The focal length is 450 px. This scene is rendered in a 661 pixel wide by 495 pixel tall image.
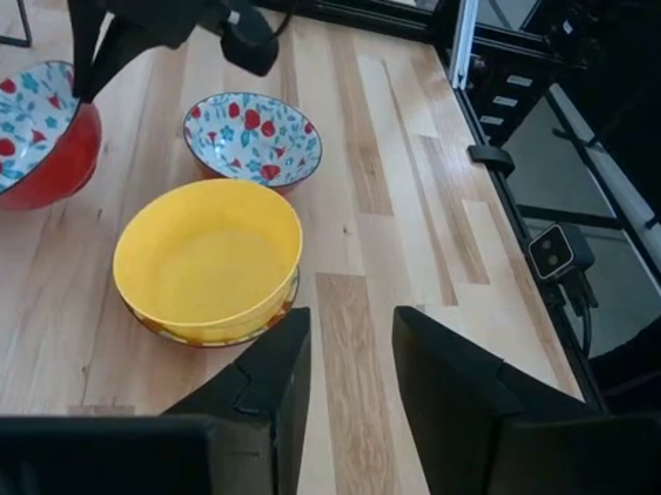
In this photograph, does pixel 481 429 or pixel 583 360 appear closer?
pixel 481 429

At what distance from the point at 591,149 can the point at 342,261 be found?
2.44 meters

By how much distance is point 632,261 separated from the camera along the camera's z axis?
1932 mm

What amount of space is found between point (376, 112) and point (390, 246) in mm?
210

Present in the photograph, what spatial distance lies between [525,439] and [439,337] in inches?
1.33

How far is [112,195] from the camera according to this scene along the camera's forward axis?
37.4 cm

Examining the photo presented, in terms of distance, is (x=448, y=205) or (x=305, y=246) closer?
(x=305, y=246)

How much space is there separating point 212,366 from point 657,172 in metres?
2.37

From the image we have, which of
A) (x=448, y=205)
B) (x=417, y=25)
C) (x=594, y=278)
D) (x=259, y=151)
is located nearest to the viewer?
(x=259, y=151)

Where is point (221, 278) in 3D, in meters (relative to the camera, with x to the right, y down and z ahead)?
(-0.077, 0.022, 0.311)

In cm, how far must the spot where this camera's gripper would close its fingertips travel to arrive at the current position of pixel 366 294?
28.2

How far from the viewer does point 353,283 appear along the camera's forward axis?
392 mm

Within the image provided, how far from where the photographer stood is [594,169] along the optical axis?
90.28 inches

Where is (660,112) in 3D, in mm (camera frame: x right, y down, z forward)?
(1488, -613, 2050)

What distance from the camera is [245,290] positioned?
305 millimetres

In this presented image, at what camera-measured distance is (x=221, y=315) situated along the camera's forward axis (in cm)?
29.2

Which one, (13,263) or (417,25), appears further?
(417,25)

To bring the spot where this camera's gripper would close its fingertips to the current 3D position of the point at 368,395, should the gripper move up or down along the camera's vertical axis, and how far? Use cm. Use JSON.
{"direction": "down", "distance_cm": 9.1}

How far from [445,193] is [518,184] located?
1711mm

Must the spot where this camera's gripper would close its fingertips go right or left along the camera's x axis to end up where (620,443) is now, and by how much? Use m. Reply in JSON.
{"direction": "right", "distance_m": 0.019}

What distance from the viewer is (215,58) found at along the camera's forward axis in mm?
530

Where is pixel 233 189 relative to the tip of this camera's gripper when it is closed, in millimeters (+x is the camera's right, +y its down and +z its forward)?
(-76, -62, 207)

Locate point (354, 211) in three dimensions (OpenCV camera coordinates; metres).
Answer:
(0.023, -0.036, 0.445)

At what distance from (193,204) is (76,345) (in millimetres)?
125

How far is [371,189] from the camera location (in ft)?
1.54

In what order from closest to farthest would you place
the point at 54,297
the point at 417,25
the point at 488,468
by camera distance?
the point at 488,468, the point at 54,297, the point at 417,25

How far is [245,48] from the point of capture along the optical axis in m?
0.28
